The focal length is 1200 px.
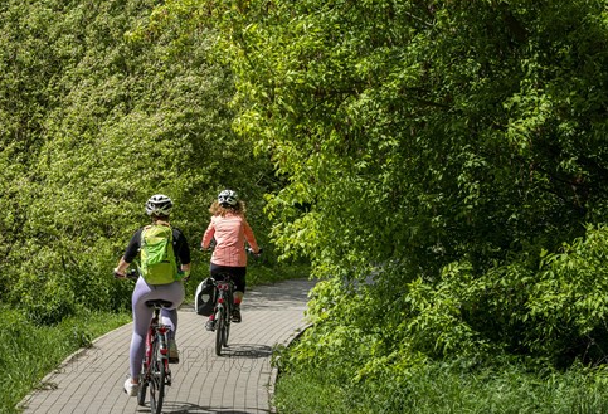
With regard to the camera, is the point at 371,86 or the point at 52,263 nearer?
the point at 371,86

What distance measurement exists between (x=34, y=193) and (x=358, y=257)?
9.26 meters

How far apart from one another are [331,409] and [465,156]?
8.61ft

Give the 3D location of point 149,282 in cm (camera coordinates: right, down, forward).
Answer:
(-128, 62, 990)

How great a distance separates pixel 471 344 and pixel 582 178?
1872mm

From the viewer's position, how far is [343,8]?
1108cm

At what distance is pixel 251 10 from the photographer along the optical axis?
1199 cm

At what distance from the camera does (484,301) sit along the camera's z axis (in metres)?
11.0

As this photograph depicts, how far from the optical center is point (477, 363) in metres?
10.8

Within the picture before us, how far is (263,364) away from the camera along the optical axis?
13037 mm

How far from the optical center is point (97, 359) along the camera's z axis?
42.4 feet

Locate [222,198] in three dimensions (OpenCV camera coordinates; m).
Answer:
(-0.95, -0.10, 13.84)

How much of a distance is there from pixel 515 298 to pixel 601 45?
7.70 ft

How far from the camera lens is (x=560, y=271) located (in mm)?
9985

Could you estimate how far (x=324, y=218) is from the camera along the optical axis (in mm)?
11860

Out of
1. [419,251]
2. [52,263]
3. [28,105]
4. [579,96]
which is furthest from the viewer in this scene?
[28,105]

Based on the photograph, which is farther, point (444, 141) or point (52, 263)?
point (52, 263)

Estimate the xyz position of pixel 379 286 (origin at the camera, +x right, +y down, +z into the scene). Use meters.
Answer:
(0.75, 0.79, 11.90)

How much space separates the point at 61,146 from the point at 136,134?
1.44 m

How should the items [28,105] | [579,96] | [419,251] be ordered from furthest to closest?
[28,105] > [419,251] > [579,96]

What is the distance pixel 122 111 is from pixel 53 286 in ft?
15.5

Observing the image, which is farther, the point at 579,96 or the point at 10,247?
the point at 10,247

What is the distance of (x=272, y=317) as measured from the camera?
18.2 m
